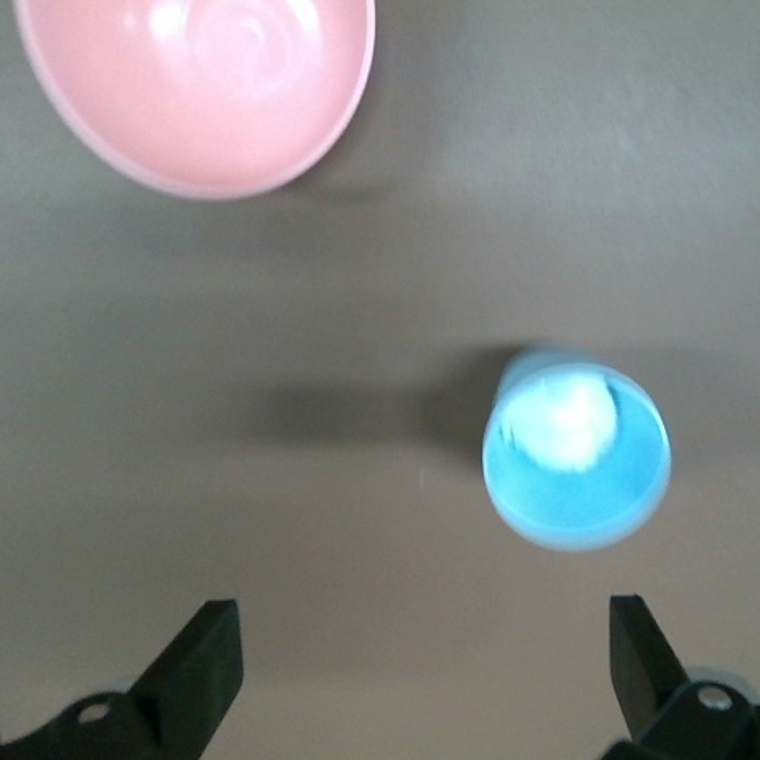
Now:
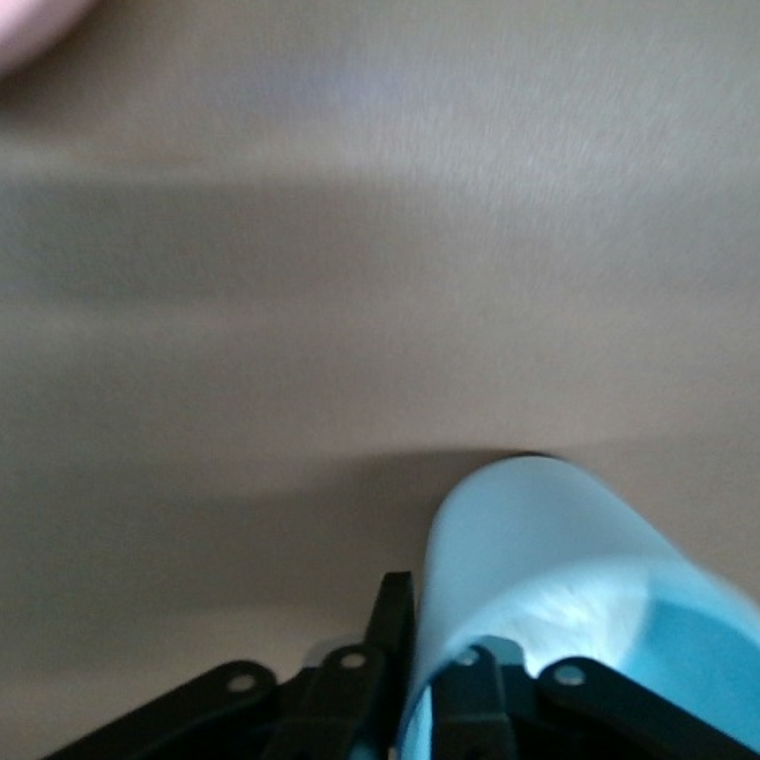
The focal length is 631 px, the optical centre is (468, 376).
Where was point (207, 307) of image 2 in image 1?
[373, 275]
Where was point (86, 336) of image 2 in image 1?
[316, 289]
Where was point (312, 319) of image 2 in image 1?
[424, 281]
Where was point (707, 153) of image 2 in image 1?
[635, 193]
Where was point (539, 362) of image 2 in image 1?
[544, 307]
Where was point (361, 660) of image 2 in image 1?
on the gripper
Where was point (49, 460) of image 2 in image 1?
[294, 351]
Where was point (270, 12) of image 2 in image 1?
[409, 132]
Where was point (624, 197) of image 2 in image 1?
[589, 217]
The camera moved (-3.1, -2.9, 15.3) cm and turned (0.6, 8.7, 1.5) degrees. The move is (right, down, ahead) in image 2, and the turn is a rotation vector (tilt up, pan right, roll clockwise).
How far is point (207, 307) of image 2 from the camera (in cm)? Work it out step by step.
Same point in image 1: (373, 275)
Lens distortion: small
With the camera's turn undone = (373, 275) rotated by (-0.6, -8.7, -1.5) degrees = (270, 282)
Parallax in x = 270 - 207 = 63 px
Pixels from centre = 270 - 468 = -198 px
Depth = (focal length * move right - pixels from centre * move ahead) / parallax = (631 * (-3.1) - (-198) * 15.3) / 63 = (-1956.1 - (-3029.4)) / 63 = 1073.3 / 63 = 17.0 cm
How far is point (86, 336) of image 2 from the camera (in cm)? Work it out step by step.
Same point in image 1: (316, 289)
Lens distortion: small
With the camera's turn undone = (316, 289) rotated by (-0.6, -8.7, -1.5) degrees = (208, 297)
Parallax in x = 208 - 86 = 122 px
Pixels from centre = 208 - 468 = -260 px
Depth = (focal length * move right - pixels from centre * move ahead) / parallax = (631 * (-3.1) - (-260) * 15.3) / 122 = (-1956.1 - (-3978)) / 122 = 2021.9 / 122 = 16.6 cm
